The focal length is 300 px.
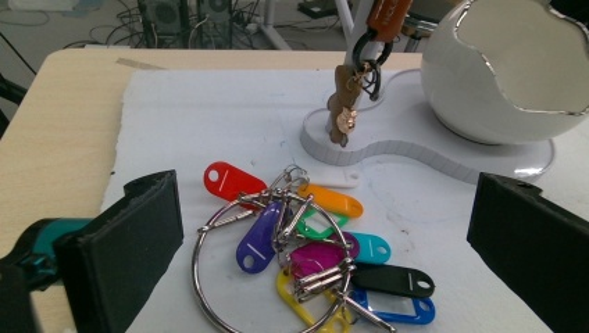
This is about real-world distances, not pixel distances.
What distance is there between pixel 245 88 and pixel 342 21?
12.4 cm

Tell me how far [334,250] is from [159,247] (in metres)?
0.124

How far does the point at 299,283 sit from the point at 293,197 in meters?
0.053

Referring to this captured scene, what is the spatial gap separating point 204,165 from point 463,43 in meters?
0.211

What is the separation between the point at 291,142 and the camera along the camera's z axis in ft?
0.837

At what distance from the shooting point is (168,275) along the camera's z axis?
0.168 meters

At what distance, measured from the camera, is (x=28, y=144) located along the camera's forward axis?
24.0 centimetres

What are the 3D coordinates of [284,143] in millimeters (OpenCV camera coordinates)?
(-9, -19, 253)

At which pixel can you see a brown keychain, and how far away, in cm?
(346, 104), 20.6 cm

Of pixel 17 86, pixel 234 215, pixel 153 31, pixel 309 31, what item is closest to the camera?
pixel 234 215

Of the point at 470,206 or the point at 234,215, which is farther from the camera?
the point at 470,206

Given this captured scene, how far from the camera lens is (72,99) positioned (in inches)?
11.17

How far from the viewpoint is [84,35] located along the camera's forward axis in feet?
5.132

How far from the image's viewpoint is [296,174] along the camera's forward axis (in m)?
0.229

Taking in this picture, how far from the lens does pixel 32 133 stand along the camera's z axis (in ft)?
0.816

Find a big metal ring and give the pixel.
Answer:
(196, 267)

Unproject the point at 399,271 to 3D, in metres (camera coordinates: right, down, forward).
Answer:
(0.062, 0.062, 0.178)

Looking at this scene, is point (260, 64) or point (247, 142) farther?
point (260, 64)

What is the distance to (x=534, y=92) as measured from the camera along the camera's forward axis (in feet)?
0.907
